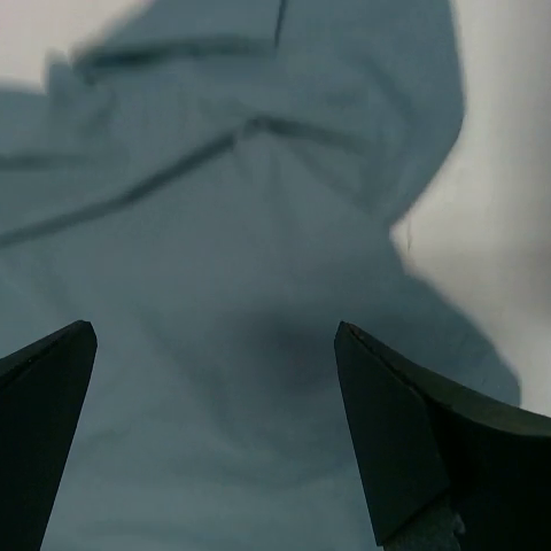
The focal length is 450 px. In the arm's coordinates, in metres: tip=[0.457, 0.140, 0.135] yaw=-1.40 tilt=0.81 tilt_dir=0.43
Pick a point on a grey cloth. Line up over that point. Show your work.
Grey cloth: pixel (201, 188)
Spot straight below the gripper: (275, 288)
Error right in the picture ~ -0.046 m
Error up in the picture ~ 0.059 m
Picture right, in the arm's axes = (cos(yaw), sin(yaw)) = (cos(-1.40), sin(-1.40)) = (0.170, -0.985)
Picture up, in the arm's axes = (-sin(yaw), cos(yaw)) = (0.985, 0.170)
Move = error right * picture right + error up * picture up = -0.046 * (0.170, -0.985) + 0.059 * (0.985, 0.170) = (0.050, 0.055) m
Target = tip + move = (0.457, 0.140) + (0.050, 0.055) = (0.507, 0.195) m
Distance to move = sqrt(0.050**2 + 0.055**2) = 0.074 m
Already lined up (within 0.02 m)? 0.074 >= 0.02, so no
